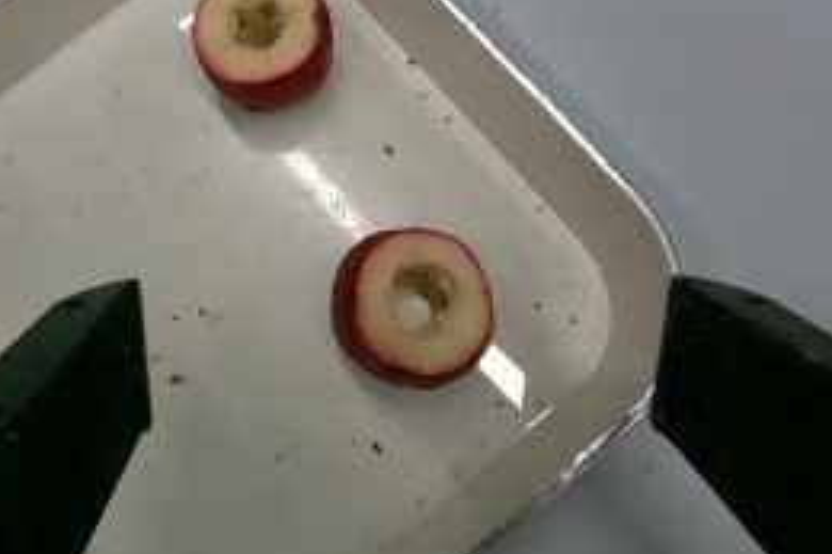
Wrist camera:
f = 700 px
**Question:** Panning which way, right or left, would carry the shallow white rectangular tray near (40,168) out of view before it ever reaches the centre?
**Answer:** Right.

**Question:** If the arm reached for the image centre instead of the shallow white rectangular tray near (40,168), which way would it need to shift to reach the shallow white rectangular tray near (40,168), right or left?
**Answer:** Left.

